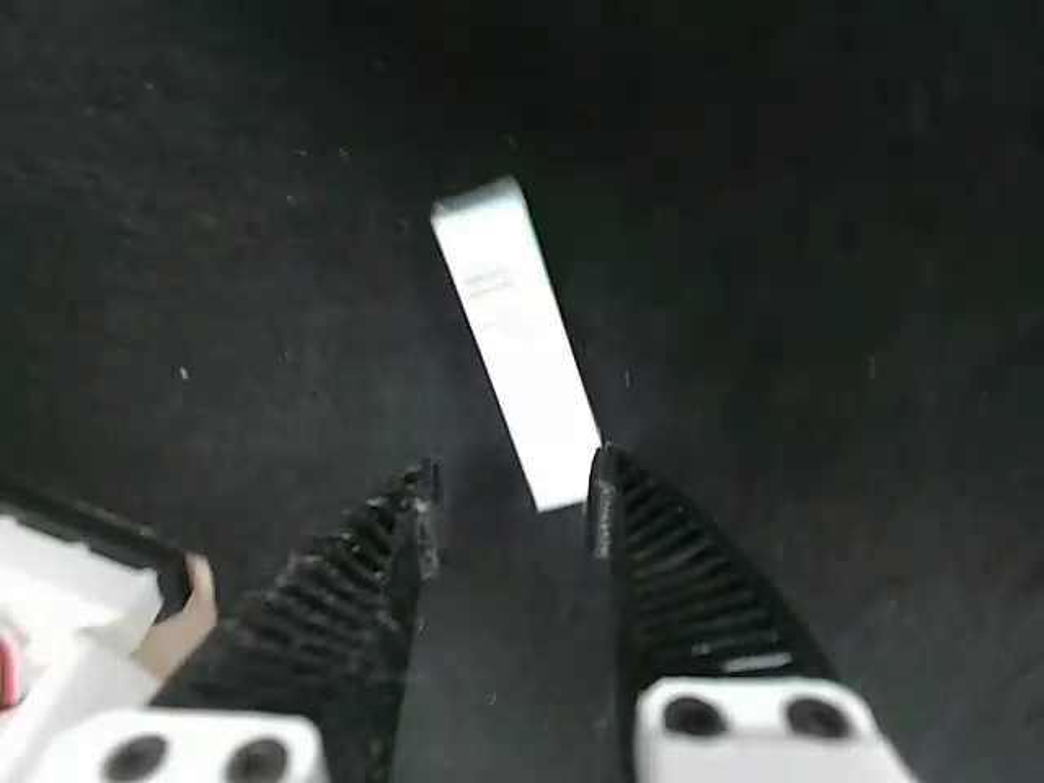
width (the white block at [514, 335]) (centimetres): 1.7
object length the white block at [514, 335] (centimetres): 6.8
